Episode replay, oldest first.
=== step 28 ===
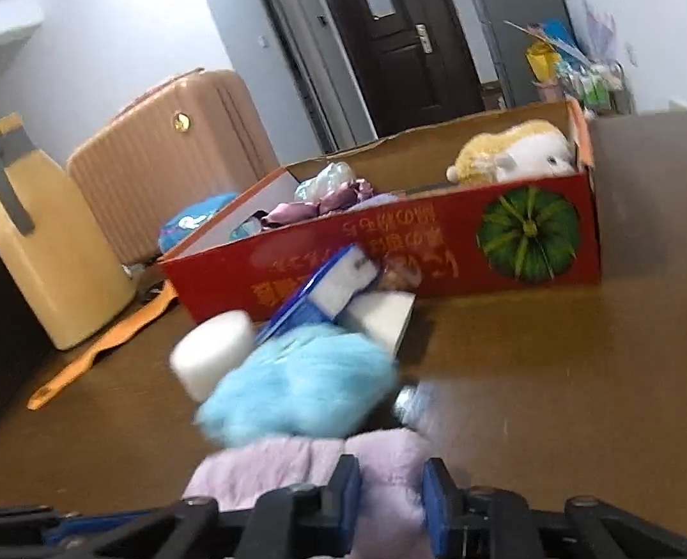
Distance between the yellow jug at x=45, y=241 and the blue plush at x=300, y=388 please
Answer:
Somewhere around 47.0 centimetres.
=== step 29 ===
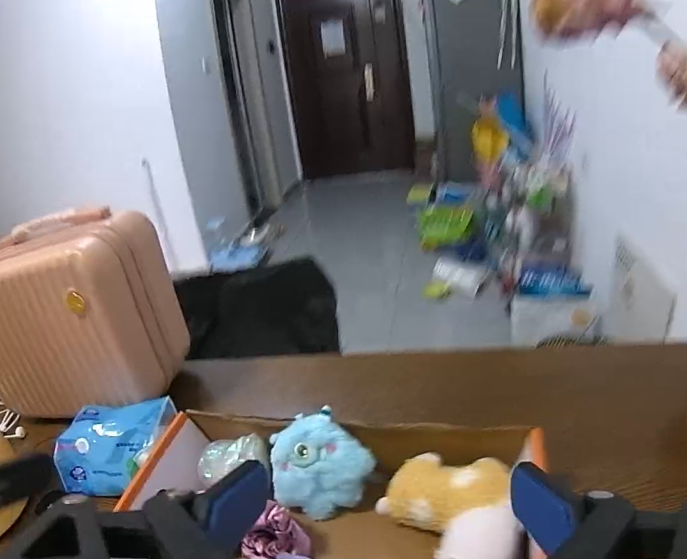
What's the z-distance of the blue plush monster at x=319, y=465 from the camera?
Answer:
Its depth is about 36.5 centimetres.
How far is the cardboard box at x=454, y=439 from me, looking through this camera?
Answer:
Approximately 36.0 centimetres.
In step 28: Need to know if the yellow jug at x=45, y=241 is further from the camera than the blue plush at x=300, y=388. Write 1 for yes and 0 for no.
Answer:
1
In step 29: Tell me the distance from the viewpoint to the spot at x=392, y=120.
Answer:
Roughly 438.7 centimetres.
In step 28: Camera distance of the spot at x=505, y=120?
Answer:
Depth: 42.2 centimetres.
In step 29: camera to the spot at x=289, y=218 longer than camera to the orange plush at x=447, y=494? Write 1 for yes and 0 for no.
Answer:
1
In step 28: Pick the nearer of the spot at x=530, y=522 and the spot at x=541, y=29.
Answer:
That's the spot at x=530, y=522.
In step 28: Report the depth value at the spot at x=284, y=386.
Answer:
The depth is 20.5 centimetres.
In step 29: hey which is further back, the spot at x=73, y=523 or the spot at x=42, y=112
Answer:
The spot at x=42, y=112 sits farther back.
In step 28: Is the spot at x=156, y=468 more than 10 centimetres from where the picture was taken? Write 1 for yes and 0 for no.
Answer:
1
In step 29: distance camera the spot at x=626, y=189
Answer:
The camera is 121.4 centimetres from the spot at x=626, y=189.
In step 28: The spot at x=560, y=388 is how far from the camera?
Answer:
Maybe 19.1 centimetres.
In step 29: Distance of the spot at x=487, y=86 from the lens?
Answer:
The depth is 258.8 centimetres.
